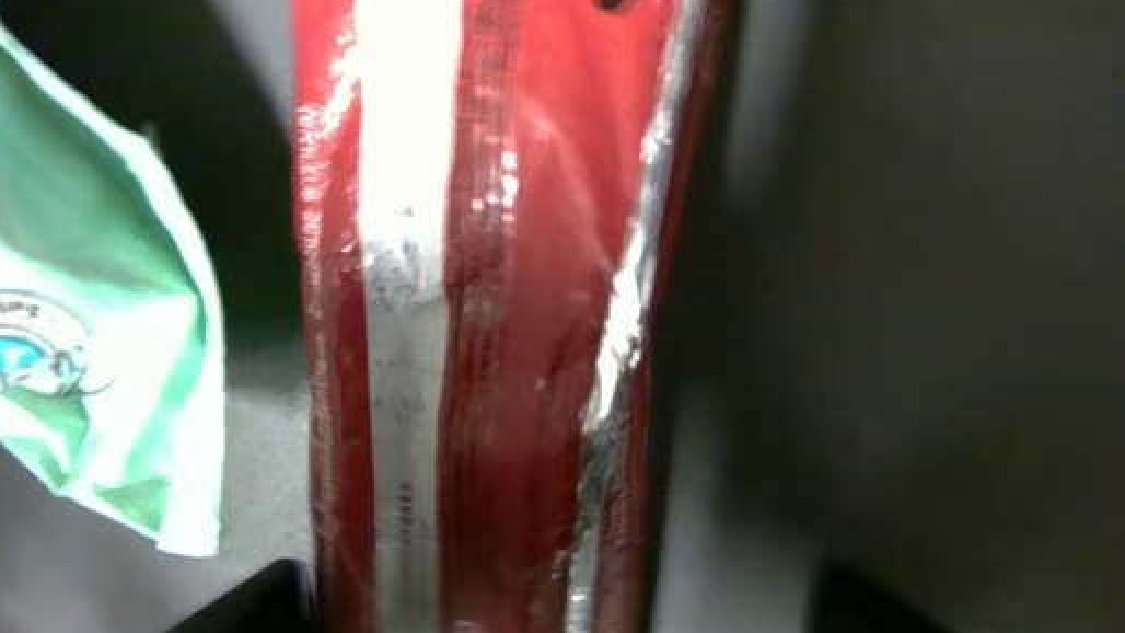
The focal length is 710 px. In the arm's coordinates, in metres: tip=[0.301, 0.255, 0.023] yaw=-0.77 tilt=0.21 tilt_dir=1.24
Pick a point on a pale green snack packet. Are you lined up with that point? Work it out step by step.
Pale green snack packet: pixel (38, 303)
Spot straight below the gripper: (548, 601)
Error right in the picture ≈ -0.053 m
Error up in the picture ≈ 0.042 m
Picture right, in the arm's axes = (cos(yaw), sin(yaw)) = (cos(-0.77), sin(-0.77)) = (0.718, -0.696)
Picture up, in the arm's axes = (-sin(yaw), cos(yaw)) = (0.696, 0.718)
Move = error right × picture right + error up × picture up = -0.053 × (0.718, -0.696) + 0.042 × (0.696, 0.718) = (-0.009, 0.067) m
Target = tip + move = (0.301, 0.255) + (-0.009, 0.067) = (0.292, 0.322) m
Length of the move = √((-0.009)² + 0.067²) = 0.068 m
Lined up (within 0.02 m)? 0.068 ≥ 0.02, so no
